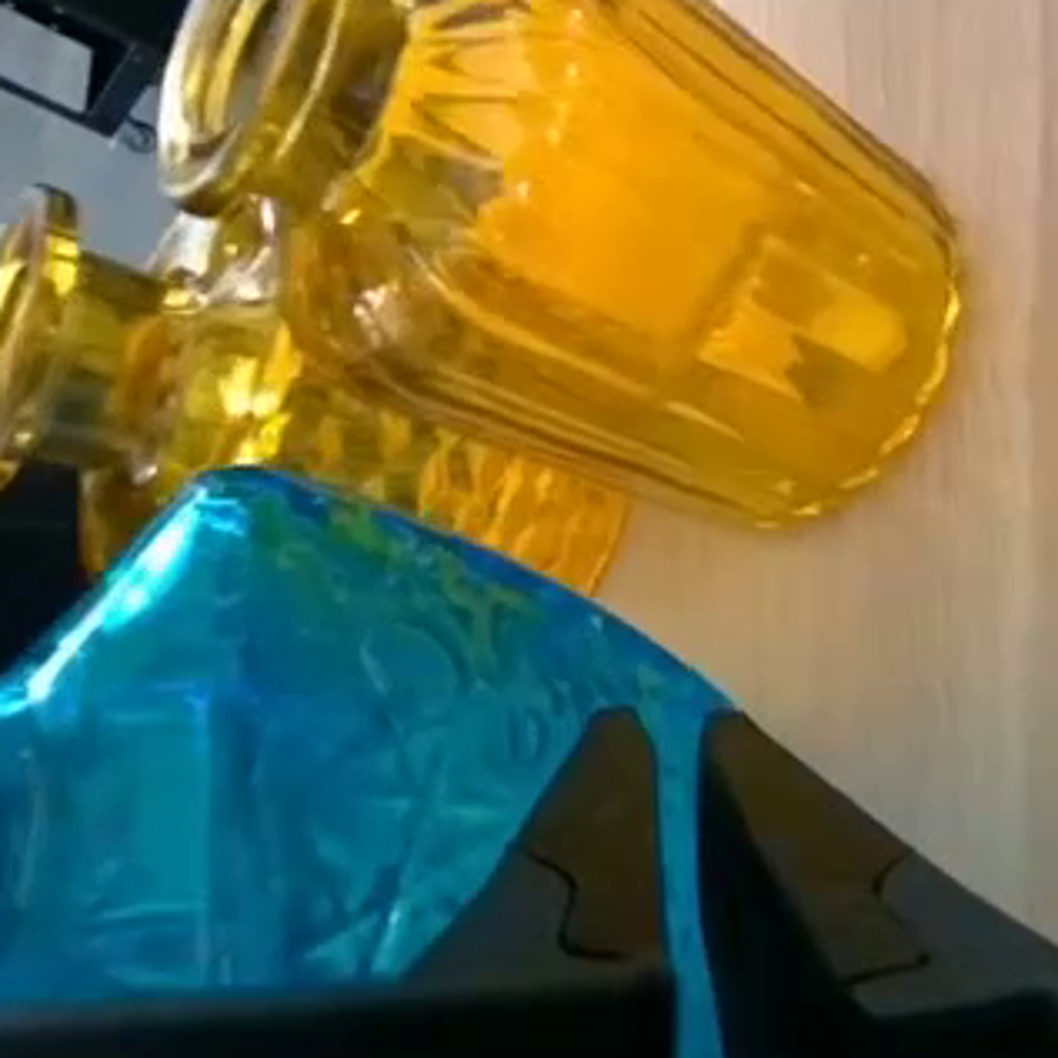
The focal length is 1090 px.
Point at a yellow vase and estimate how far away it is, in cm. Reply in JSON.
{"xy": [625, 268], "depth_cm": 12.9}
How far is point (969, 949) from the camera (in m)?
0.064
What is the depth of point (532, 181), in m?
0.121
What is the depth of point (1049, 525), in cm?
14.1
